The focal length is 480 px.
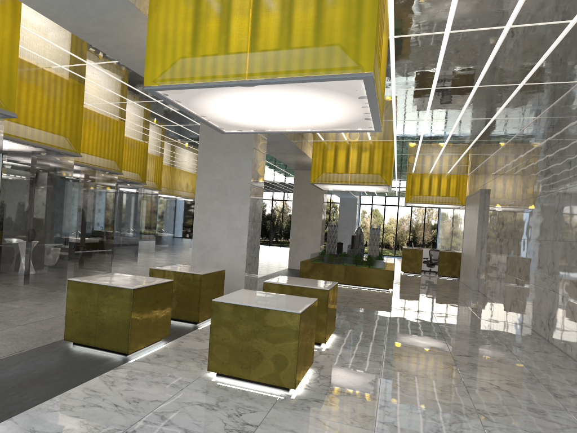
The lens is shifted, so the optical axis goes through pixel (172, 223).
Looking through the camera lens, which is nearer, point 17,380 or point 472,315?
point 17,380

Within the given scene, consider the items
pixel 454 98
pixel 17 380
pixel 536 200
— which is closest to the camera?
pixel 17 380

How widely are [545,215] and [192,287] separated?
31.1 ft

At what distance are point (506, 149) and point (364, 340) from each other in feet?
40.0

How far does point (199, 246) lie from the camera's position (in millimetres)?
13681

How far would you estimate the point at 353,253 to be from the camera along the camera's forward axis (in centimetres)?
2141

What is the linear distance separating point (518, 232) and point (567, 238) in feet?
15.7

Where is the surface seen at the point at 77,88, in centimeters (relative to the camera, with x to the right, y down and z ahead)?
(-260, -377, 1337)

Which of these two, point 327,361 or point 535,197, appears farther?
point 535,197

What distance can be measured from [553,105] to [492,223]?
8.24 metres

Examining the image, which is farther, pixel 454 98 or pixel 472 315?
pixel 472 315

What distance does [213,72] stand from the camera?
6.47 m

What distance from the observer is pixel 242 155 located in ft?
43.3

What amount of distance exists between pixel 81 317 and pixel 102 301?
49cm

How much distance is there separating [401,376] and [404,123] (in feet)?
34.3

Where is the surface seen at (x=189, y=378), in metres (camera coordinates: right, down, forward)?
(0.25, 2.25, 7.01)

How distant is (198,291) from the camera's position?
10365mm

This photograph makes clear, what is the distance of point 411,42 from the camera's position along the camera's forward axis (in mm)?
9011

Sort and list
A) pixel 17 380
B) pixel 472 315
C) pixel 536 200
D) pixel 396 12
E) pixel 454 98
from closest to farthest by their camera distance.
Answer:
pixel 17 380 → pixel 396 12 → pixel 454 98 → pixel 536 200 → pixel 472 315

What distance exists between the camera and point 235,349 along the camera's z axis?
6898 millimetres

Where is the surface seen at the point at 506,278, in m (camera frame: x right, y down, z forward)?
(11.29, 1.84, 16.23)

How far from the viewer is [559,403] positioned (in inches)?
276

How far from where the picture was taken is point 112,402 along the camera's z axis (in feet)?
19.3
